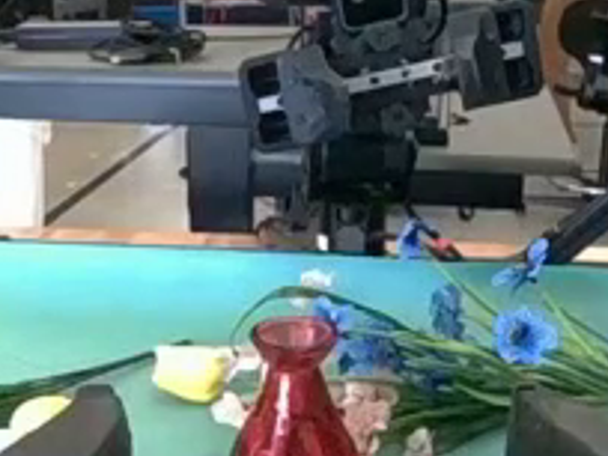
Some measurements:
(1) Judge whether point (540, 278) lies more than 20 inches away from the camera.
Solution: yes
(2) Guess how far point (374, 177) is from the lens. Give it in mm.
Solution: Its depth is about 773 millimeters.
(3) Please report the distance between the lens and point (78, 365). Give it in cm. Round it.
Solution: Roughly 66 centimeters from the viewpoint.
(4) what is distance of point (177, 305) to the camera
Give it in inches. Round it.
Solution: The camera is 30 inches from point (177, 305).
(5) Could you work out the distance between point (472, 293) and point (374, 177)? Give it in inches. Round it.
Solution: approx 5 inches
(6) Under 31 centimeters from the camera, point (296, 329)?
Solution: no
